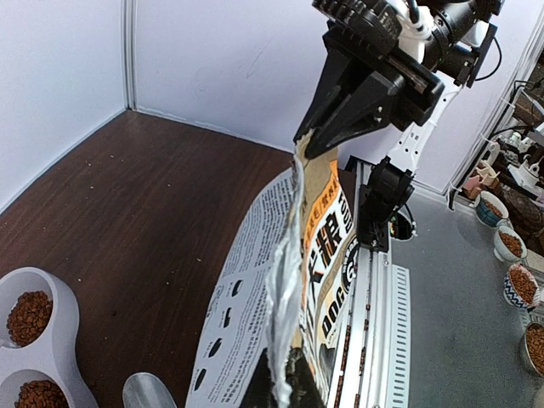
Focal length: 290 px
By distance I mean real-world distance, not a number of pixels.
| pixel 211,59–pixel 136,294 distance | 60.0 cm |
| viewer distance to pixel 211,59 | 66.9 cm |
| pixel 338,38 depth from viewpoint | 17.9 cm |
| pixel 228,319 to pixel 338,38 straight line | 22.6 cm |
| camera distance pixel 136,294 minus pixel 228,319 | 17.7 cm |
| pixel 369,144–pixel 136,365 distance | 70.9 cm |
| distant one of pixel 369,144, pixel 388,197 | pixel 369,144 |
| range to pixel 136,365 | 31.4 cm |
